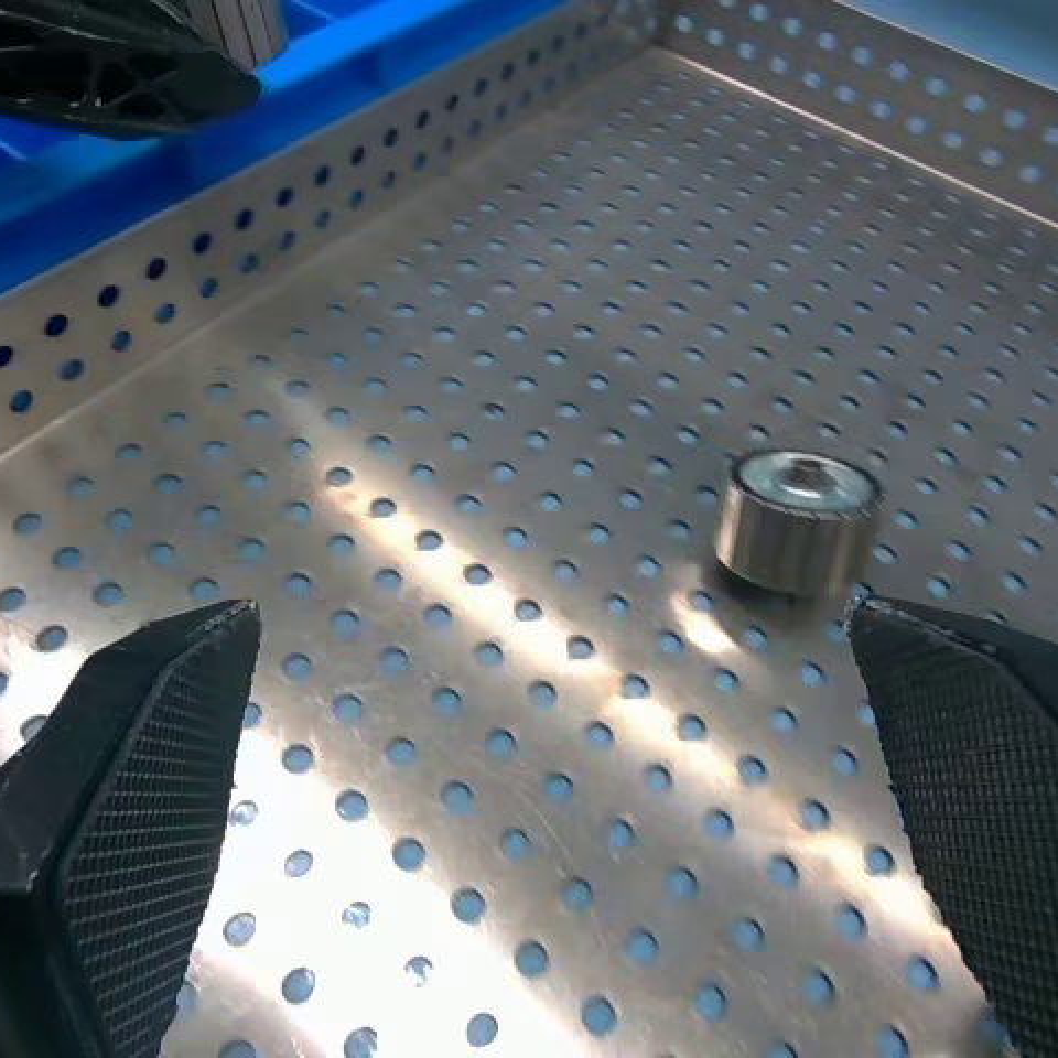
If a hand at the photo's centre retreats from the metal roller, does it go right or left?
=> Left.
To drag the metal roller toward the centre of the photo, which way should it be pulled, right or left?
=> Left.
